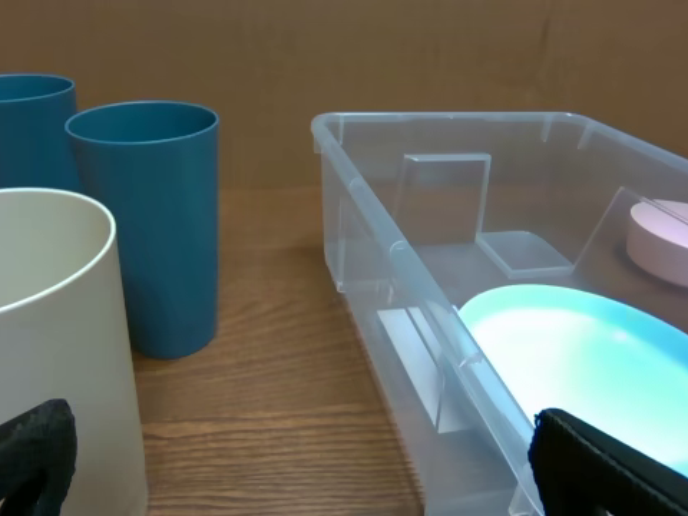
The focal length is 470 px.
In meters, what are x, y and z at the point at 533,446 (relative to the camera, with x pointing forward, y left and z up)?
(0.099, -0.039, -0.039)

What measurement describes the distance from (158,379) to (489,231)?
0.36 meters

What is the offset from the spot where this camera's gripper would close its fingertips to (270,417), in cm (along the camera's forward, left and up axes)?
(20.1, 3.9, -6.9)

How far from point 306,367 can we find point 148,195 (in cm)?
16.3

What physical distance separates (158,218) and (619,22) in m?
0.61

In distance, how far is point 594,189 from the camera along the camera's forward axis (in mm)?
436

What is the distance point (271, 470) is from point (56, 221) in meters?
0.18

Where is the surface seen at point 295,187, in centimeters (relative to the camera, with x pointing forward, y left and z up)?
(61.0, 6.4, 9.3)

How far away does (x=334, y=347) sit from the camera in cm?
35.8

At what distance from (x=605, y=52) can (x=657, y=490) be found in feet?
2.20

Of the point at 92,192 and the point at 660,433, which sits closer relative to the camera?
the point at 92,192

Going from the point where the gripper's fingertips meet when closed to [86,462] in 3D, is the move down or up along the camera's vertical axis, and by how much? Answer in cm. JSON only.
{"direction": "down", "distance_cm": 4.2}

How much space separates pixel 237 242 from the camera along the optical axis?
478 mm

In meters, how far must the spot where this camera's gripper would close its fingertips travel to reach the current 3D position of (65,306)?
0.09

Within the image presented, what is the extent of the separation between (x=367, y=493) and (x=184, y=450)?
0.360ft

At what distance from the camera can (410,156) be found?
1.450 feet

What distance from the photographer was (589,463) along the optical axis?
0.260 feet

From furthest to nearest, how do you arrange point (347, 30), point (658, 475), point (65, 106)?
1. point (347, 30)
2. point (65, 106)
3. point (658, 475)

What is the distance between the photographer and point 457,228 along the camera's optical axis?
0.49 metres

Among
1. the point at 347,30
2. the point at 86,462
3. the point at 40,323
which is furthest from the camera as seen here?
the point at 347,30

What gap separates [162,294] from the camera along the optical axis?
298 mm

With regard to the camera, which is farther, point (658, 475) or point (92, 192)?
point (92, 192)

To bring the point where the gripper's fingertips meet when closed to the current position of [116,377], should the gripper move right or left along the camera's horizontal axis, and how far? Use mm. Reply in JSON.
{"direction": "left", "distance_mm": 78}

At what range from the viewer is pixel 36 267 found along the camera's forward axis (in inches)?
7.65

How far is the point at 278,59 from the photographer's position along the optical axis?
1.738 ft

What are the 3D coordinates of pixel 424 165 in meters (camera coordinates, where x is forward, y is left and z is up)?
(0.435, -0.073, 0.085)
